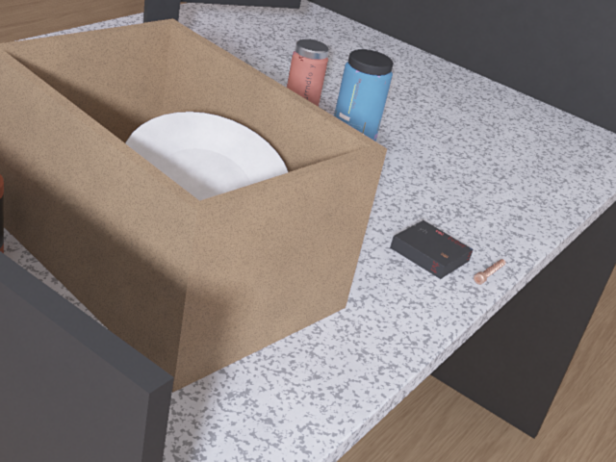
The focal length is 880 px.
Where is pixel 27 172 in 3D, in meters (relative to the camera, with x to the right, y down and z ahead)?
(-0.315, -0.065, 0.986)

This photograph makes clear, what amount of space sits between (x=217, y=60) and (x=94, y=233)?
29.4 cm

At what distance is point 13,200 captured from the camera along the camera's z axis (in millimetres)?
1030

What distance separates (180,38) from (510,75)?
0.854 meters

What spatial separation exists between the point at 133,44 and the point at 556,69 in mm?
920

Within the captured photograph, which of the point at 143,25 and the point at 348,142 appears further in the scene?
the point at 143,25

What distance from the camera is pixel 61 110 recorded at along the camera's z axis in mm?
894

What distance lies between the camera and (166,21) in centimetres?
113.3

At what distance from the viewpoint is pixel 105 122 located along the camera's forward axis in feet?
3.729

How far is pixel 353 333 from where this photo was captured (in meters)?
1.023

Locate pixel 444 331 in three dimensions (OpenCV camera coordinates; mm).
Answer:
(164, 121, 1058)

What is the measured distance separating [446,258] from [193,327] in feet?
1.380

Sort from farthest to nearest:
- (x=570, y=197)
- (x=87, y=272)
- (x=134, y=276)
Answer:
(x=570, y=197)
(x=87, y=272)
(x=134, y=276)

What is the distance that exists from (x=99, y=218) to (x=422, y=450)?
124.3 cm

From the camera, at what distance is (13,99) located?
96.0 centimetres

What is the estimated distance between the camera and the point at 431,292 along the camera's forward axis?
1122 millimetres

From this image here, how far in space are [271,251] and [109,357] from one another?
0.380 meters

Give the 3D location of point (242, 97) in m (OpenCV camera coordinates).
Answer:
(-0.080, -0.163, 1.071)

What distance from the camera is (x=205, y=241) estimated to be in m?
0.802

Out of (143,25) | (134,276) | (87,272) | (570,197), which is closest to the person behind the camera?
(134,276)

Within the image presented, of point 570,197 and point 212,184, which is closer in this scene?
point 212,184

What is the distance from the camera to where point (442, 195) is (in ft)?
4.398
